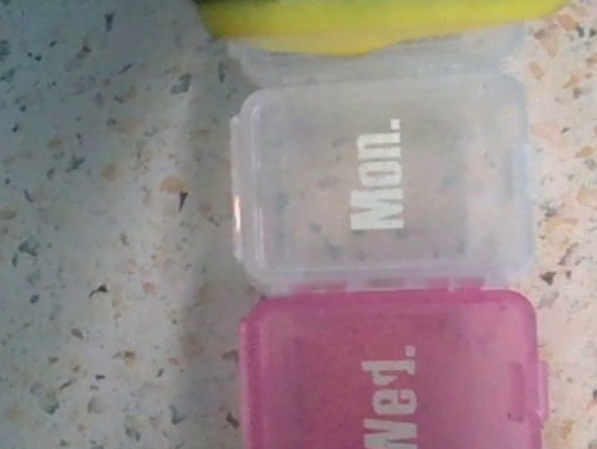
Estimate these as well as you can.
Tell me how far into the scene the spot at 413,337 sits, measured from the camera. 9.8 centimetres or so.
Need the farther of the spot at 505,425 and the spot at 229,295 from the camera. I think the spot at 229,295.
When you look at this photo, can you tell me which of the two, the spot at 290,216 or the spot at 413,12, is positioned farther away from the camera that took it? Probably the spot at 290,216.
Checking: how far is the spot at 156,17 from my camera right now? About 12.9 centimetres.
